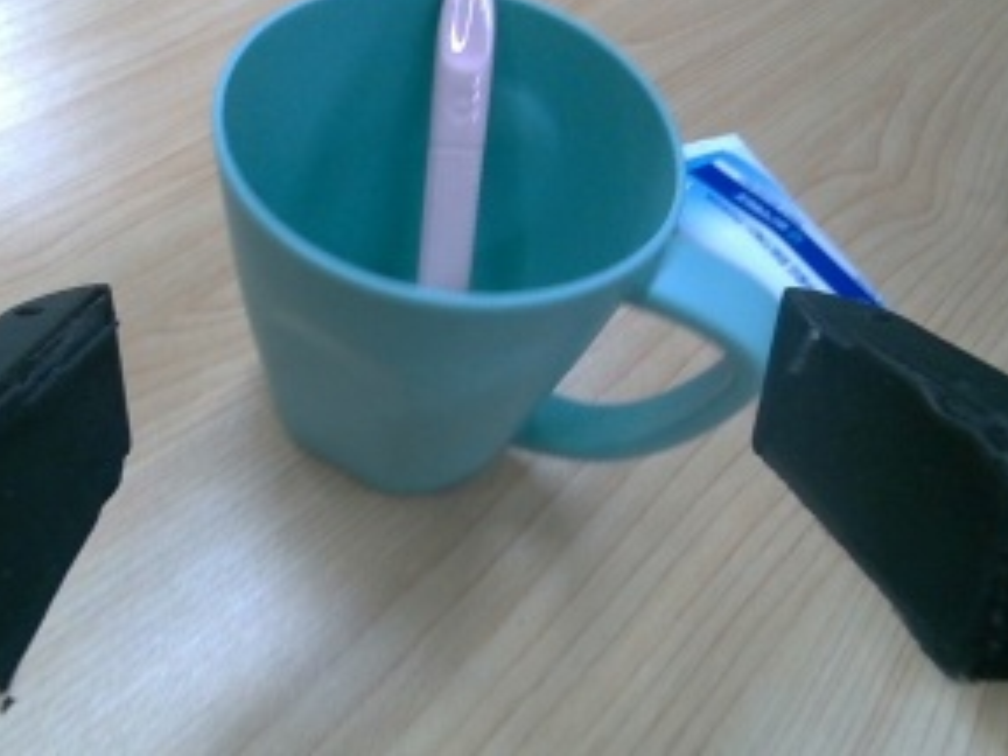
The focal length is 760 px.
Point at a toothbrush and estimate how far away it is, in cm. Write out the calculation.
Location: (463, 29)
Opposite edges: (431, 100), (487, 104)
Apparent size = sqrt((487 - 431)^2 + (104 - 100)^2) = 56 px
Physical size ≈ 1.2 cm
Depth = focal length * physical size / apparent size = 760 * 1.2 / 56 = 16.3 cm
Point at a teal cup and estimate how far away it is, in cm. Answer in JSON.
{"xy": [418, 369], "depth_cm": 13.7}
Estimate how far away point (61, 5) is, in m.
0.300
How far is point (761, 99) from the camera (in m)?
0.314
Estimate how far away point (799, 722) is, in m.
0.185
